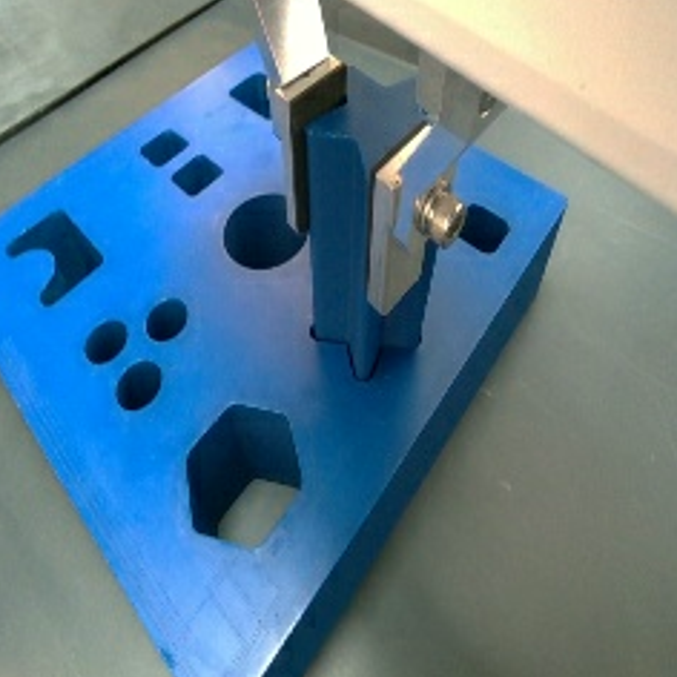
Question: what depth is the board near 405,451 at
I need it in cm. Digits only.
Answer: 16

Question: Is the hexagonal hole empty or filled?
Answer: Empty

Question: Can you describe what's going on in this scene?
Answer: A metal gripper is holding a tall blue peg in a matching opening in a thick blue board. The board has several other holes, including round, hexagonal and rounded-square ones, and it rests on a plain grey surface.

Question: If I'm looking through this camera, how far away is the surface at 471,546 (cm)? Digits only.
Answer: 20

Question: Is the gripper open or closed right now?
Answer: The gripper is closed on a blue peg.

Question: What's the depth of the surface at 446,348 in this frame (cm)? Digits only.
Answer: 19

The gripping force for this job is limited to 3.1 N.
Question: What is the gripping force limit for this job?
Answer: The gripping force limit is 3.1 N.

